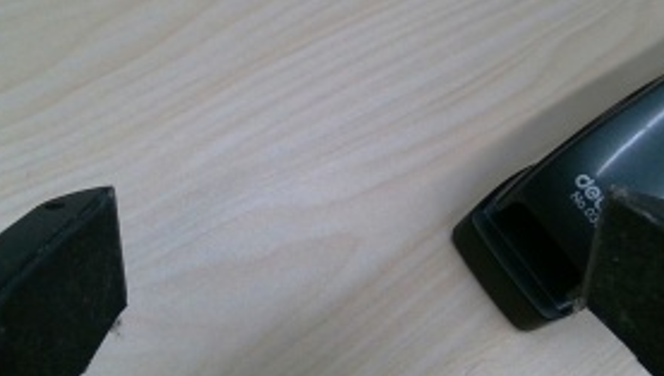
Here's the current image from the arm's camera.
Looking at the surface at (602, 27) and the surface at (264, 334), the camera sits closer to the surface at (264, 334).
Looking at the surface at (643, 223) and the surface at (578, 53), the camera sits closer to the surface at (643, 223).
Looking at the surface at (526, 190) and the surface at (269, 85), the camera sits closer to the surface at (526, 190).
